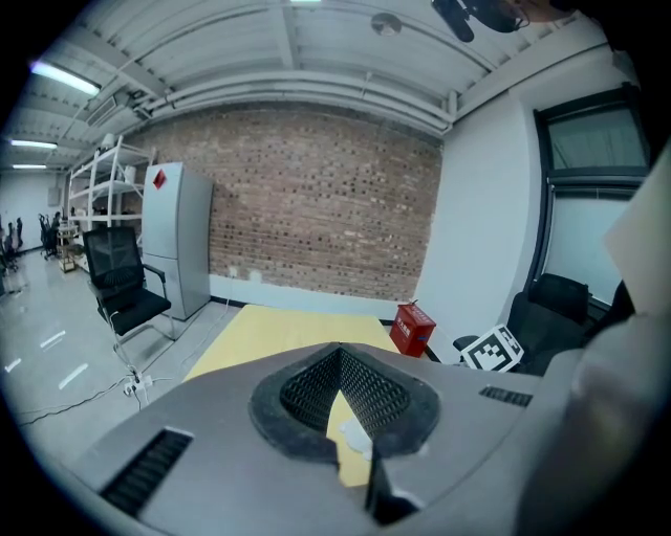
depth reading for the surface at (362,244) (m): 1.71
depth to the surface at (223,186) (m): 1.42
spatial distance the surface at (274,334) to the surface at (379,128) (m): 2.12
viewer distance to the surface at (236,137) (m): 1.29
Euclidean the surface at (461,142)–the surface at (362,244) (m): 1.65
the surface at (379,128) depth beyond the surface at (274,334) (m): 0.93
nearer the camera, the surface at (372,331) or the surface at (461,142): surface at (372,331)
